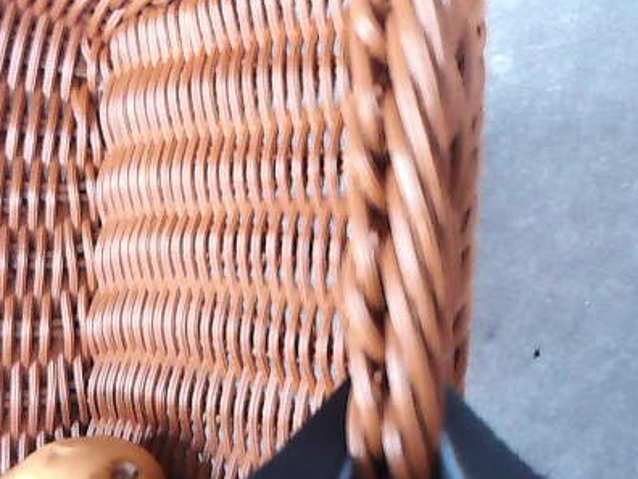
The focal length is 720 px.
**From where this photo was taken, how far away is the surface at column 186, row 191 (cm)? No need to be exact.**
~22 centimeters

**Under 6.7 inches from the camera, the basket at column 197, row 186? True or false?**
false

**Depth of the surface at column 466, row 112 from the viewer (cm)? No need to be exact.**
~11 centimeters

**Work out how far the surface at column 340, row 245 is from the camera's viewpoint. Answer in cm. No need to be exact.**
~18 centimeters

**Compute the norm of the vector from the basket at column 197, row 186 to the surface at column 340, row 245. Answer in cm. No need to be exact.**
~6 centimeters

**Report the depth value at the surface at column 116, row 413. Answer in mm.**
~223 millimeters

